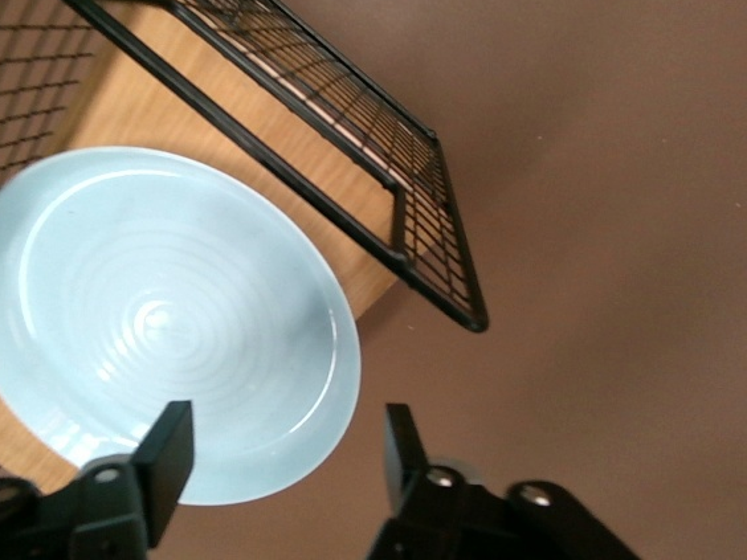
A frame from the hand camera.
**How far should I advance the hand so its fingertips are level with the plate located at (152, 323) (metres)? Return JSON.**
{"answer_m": 0.080}

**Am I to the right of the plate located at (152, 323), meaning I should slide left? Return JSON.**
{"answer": true}

